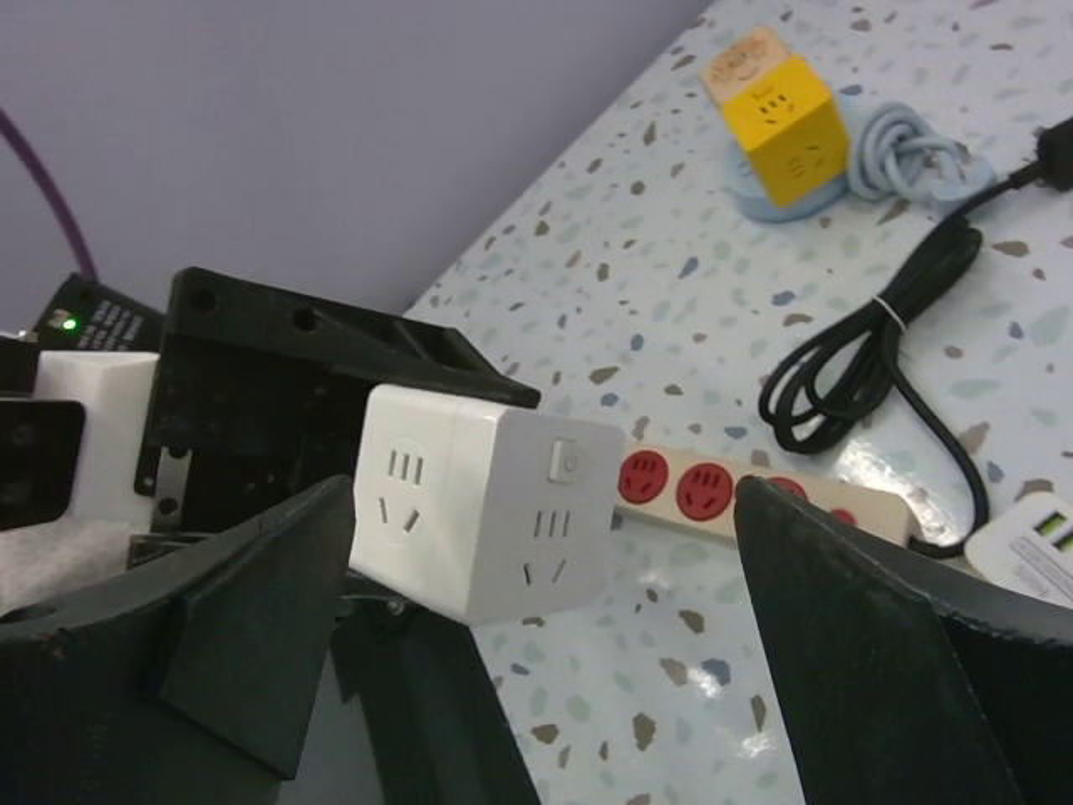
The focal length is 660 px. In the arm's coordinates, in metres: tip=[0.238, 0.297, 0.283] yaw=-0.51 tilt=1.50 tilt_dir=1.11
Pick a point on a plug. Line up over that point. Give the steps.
Plug: at (487, 498)
Where the gripper would land: (847, 695)
Offset right in the picture ~ -0.022 m
Offset up in the picture ~ 0.006 m
Picture right, in the arm's axes = (cos(yaw), sin(yaw)) = (cos(-0.51), sin(-0.51)) = (0.873, -0.488)
Picture up, in the arm's axes = (-sin(yaw), cos(yaw)) = (0.488, 0.873)
Move = offset right * picture right + offset up * picture up = -0.022 * (0.873, -0.488) + 0.006 * (0.488, 0.873) = (-0.016, 0.016) m
Target = tip + move = (0.238, 0.297) + (-0.016, 0.016) = (0.222, 0.313) m
Length of the move = sqrt((-0.016)**2 + 0.016**2) = 0.023 m
Lined up already (within 0.02 m)? 0.023 >= 0.02, so no
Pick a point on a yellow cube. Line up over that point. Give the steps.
Yellow cube: at (783, 118)
Where the gripper would land: (847, 695)
Offset right in the picture ~ 0.065 m (measured in the arm's xy plane; from this camera angle, the point appears left of the landing spot)
Offset up in the picture ~ 0.314 m
Picture right, in the arm's axes = (cos(yaw), sin(yaw)) = (cos(-0.51), sin(-0.51)) = (0.873, -0.488)
Picture up, in the arm's axes = (-sin(yaw), cos(yaw)) = (0.488, 0.873)
Move = offset right * picture right + offset up * picture up = 0.065 * (0.873, -0.488) + 0.314 * (0.488, 0.873) = (0.210, 0.242) m
Target = tip + move = (0.238, 0.297) + (0.210, 0.242) = (0.448, 0.539) m
Length of the move = sqrt(0.210**2 + 0.242**2) = 0.320 m
Lined up already (within 0.02 m)? 0.320 >= 0.02, so no
